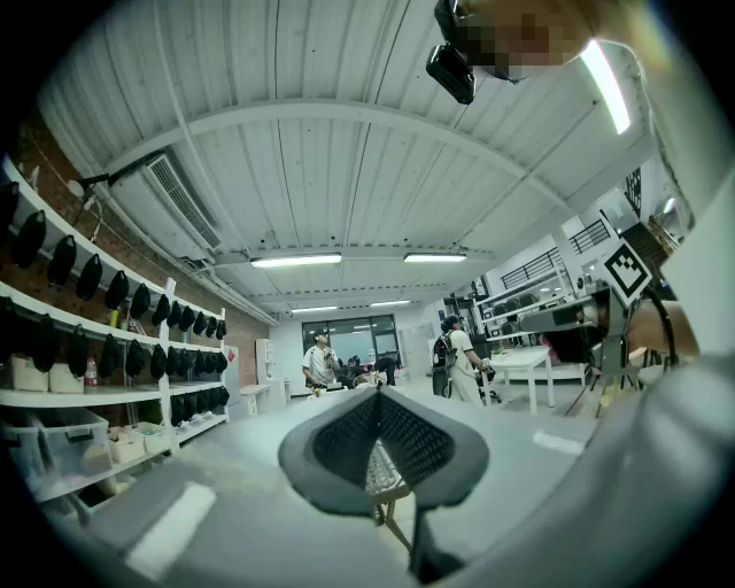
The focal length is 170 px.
> Which is farther away in this picture, the point at (369, 200) or the point at (479, 379)?
point at (479, 379)
> Looking at this photo, what's the depth of the point at (246, 368)? (Unit: feet) Digits only.
11.1
> Is the point at (249, 376) further away from the camera than the point at (303, 249)?
Yes.
> Tell me how far into the scene the point at (257, 342) sits, measured from the camera. (Unit: feet) Digits only.
13.4
